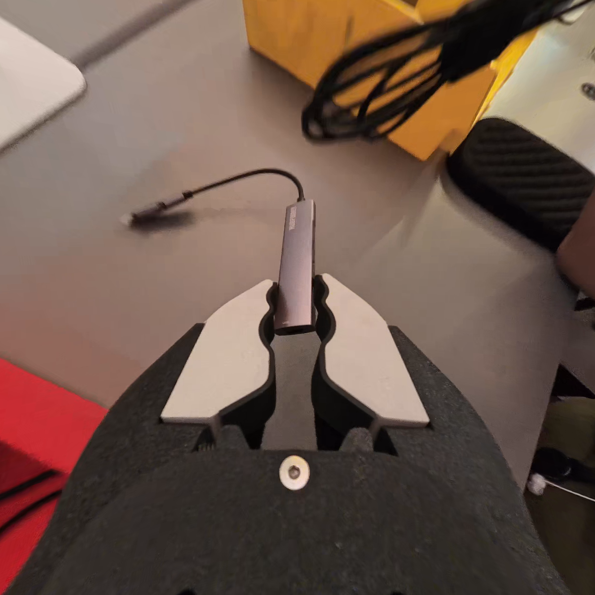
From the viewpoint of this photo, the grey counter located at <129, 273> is 22 cm away.
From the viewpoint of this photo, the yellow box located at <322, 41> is 26 cm away.
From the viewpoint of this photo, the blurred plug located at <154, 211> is 23 cm away.
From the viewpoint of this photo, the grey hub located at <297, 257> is 15 cm away.
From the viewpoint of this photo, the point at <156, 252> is 23 cm away.
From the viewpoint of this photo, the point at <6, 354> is 19 cm away.
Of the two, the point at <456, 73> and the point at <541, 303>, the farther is the point at <541, 303>.
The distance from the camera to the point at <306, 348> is 22 cm.
